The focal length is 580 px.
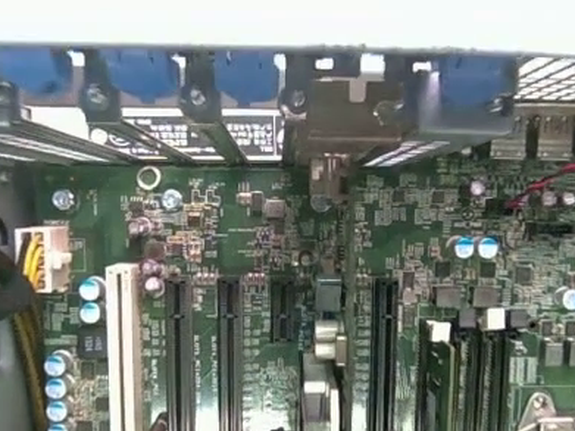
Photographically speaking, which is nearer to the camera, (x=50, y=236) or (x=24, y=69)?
(x=24, y=69)

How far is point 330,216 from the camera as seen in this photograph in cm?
23.1

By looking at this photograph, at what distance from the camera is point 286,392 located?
23.0cm

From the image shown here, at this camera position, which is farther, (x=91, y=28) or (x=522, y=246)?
(x=522, y=246)

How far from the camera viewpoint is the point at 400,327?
9.08 inches

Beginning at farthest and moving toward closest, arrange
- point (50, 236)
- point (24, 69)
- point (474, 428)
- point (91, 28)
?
point (474, 428) → point (50, 236) → point (24, 69) → point (91, 28)

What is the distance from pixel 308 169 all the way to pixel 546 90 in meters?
0.090

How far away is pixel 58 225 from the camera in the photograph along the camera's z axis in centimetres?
22.8

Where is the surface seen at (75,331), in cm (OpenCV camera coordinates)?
(-8.4, 4.6, 22.8)

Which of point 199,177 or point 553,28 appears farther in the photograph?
point 199,177

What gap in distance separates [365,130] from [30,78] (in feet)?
0.215

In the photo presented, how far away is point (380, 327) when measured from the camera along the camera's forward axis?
0.227 m

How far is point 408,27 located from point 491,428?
0.199 metres

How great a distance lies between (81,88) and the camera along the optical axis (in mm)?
120

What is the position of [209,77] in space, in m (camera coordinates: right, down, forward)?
(-0.015, -0.027, 0.117)

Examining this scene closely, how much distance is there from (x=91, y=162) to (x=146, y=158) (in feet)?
0.076

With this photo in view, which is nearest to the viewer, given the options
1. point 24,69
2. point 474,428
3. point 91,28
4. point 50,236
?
point 91,28

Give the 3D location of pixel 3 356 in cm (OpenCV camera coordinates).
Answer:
(-10.5, 5.2, 21.3)

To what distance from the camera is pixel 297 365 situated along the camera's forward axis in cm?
23.1

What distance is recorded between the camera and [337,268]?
23.1cm

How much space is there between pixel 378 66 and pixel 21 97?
0.238 ft

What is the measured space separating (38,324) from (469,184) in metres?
0.175

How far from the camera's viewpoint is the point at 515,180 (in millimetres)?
230
